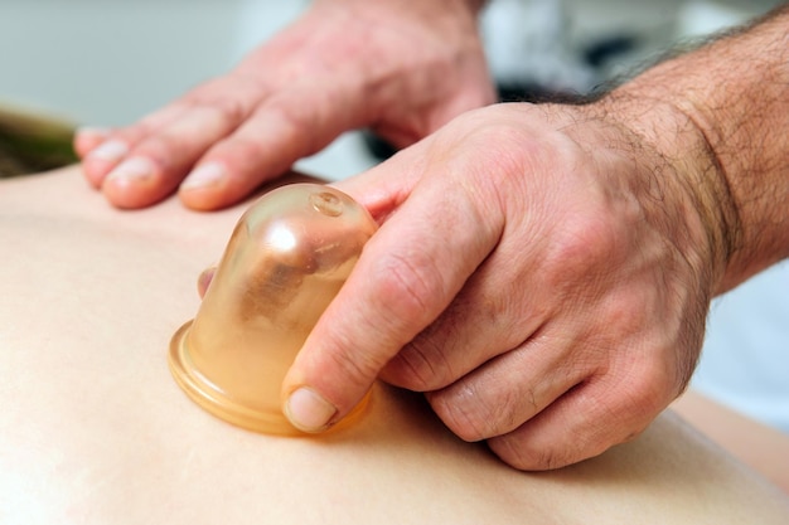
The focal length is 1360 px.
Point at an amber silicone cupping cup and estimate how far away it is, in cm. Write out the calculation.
Pixel: (267, 302)
Edges: (212, 413), (328, 186)
Size in the image = √((328 - 212)² + (413 - 186)²) = 255 px
Actual size ≈ 6.8 cm
Depth = focal length · actual size / size in the image = 1360 · 6.8 / 255 = 36.3 cm
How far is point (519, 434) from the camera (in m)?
0.39
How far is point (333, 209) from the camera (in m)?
0.36
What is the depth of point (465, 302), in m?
0.37
